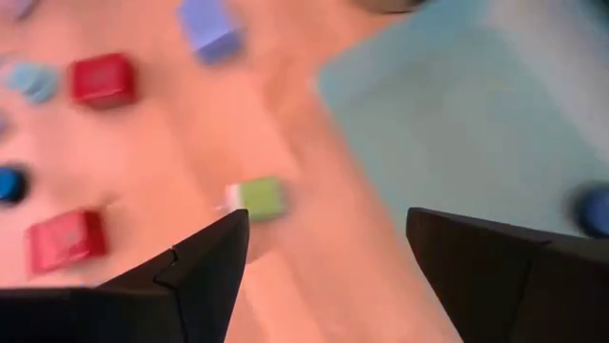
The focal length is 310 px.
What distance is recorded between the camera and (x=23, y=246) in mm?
306

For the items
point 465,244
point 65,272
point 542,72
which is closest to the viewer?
point 465,244

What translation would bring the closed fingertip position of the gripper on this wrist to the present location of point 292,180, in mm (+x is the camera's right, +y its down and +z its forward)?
(-20, -9, 171)

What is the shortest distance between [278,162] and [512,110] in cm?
20.8

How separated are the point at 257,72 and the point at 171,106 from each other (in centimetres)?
9.3

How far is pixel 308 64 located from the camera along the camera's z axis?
0.30m

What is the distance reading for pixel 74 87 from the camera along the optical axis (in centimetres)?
29.8

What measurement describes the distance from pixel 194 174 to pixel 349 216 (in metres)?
0.15

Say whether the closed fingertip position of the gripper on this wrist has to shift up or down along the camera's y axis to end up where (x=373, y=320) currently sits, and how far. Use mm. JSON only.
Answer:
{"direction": "down", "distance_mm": 104}

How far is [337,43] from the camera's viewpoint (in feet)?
0.97

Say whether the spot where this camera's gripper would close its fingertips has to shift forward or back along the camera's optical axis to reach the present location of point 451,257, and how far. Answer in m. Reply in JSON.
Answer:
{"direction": "back", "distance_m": 0.028}

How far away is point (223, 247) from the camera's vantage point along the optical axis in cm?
8.2

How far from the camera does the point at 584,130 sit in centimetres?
25.0

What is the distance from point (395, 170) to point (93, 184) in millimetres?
293

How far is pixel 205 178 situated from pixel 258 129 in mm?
69

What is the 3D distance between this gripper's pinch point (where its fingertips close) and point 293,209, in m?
0.17

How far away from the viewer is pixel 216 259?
77 millimetres

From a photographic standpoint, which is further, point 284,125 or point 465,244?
point 284,125

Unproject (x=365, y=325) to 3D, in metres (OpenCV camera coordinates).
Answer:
(0.051, 0.126, 0.251)

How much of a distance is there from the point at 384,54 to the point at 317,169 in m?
0.12

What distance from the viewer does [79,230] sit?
0.889 feet

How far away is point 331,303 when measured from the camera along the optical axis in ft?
0.84

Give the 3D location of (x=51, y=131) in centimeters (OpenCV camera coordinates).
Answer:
(-26.7, -4.1, 32.5)

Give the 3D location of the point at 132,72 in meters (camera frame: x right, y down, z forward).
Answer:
(-0.174, -0.100, 0.314)

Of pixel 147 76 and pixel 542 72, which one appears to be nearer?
pixel 542 72

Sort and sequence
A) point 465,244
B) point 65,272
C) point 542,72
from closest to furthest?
point 465,244 → point 542,72 → point 65,272

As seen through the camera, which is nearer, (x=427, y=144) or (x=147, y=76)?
(x=427, y=144)
